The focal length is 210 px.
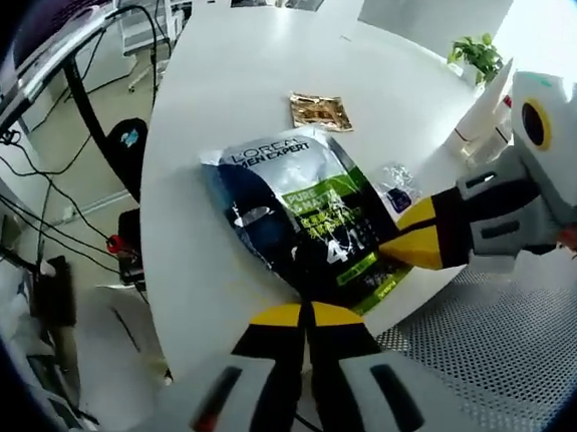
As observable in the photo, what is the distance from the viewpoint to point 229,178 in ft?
0.495

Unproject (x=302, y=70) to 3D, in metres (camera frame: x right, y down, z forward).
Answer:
(0.018, -0.218, 0.263)

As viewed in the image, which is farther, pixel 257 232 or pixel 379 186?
pixel 379 186

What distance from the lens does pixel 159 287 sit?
117mm

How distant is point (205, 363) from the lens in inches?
3.97

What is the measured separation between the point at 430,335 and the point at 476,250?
3.43 inches

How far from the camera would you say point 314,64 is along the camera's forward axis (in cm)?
28.1

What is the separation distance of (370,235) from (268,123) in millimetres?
141

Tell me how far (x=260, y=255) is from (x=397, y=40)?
1162 mm

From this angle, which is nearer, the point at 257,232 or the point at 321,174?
the point at 257,232

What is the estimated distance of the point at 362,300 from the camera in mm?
125

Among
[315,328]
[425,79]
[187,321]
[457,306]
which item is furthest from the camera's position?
[425,79]

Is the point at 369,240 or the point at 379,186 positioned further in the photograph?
the point at 379,186

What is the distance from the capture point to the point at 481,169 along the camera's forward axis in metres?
0.100

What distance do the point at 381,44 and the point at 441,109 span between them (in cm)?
41.7

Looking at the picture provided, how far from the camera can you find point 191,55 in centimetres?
26.5

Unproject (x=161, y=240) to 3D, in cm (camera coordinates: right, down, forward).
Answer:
(-9.1, 1.8, 13.1)

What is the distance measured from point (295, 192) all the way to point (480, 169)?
0.457 feet

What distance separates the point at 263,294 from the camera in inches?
4.99

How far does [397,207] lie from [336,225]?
0.067 m

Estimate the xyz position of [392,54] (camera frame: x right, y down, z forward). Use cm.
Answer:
(30.8, -48.8, 44.2)

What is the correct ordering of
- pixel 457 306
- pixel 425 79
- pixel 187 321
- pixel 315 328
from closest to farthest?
pixel 315 328 < pixel 187 321 < pixel 457 306 < pixel 425 79

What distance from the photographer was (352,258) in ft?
0.442
